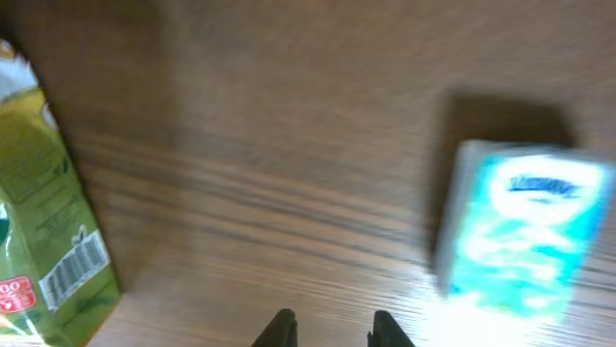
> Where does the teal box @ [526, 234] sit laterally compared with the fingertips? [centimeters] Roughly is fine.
Right: 8 cm
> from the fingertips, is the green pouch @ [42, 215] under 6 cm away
Nope
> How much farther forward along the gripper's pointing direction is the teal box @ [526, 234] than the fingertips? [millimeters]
55 mm
